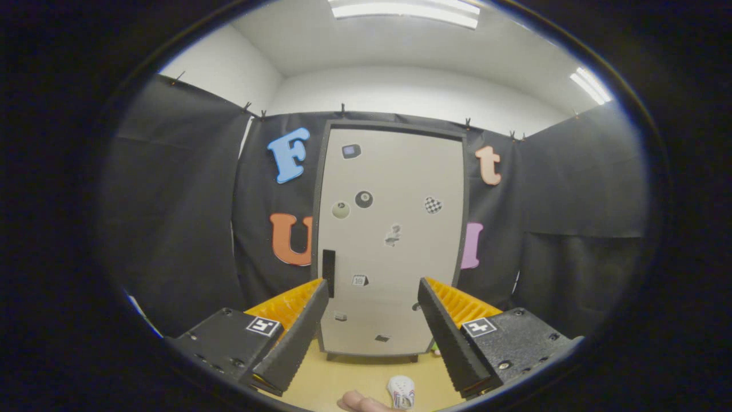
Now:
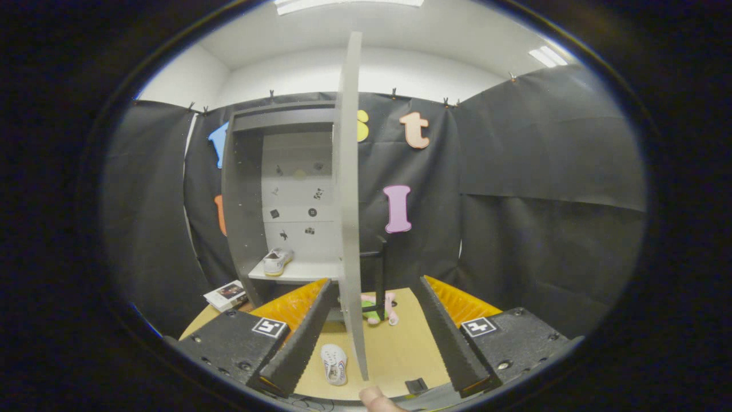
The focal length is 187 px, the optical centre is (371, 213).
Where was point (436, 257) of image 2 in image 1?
[494, 293]
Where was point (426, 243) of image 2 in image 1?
[487, 279]
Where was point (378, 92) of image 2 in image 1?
[453, 121]
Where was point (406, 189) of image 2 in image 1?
[479, 226]
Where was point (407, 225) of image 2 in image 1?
[475, 262]
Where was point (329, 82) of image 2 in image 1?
[403, 104]
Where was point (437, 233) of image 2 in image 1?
[499, 270]
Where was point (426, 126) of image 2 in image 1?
[498, 161]
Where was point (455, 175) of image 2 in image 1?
[520, 213]
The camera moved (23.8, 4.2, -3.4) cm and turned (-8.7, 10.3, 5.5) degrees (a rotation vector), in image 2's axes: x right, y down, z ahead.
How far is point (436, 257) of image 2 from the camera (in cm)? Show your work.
In image 1: (494, 293)
Lens distortion: too large to triangulate
Depth ~ 120.9 cm
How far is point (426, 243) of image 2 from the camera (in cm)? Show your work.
In image 1: (487, 279)
Lens distortion: too large to triangulate
Depth ~ 118.4 cm
